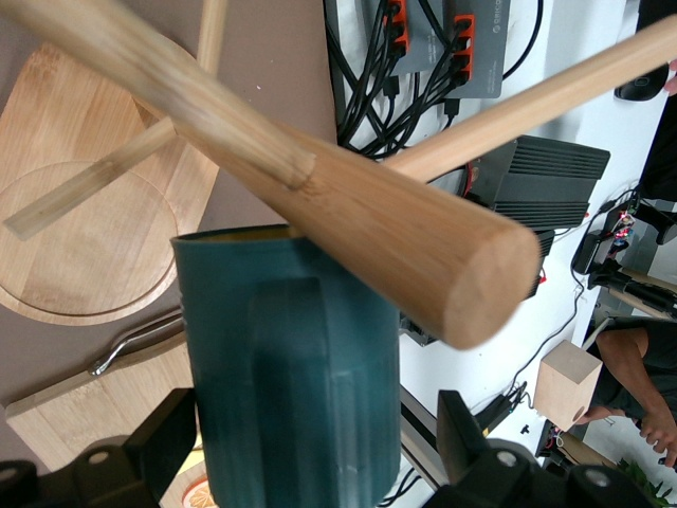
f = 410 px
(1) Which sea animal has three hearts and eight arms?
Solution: An octopus
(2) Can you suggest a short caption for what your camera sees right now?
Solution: Wooden utensils in a teal cup
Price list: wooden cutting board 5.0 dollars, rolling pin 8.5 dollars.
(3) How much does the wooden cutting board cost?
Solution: The wooden cutting board costs 5.0 dollars.
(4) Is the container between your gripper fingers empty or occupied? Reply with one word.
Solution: Occupied
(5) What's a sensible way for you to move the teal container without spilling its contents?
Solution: Grip its sides and keep it level
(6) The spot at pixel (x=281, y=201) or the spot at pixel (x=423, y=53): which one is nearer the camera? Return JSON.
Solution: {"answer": "spot at pixel (x=281, y=201)"}
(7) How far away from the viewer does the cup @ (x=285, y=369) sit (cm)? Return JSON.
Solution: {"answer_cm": 10.7}
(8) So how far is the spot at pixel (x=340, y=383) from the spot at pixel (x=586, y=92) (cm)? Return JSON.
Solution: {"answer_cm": 9.6}
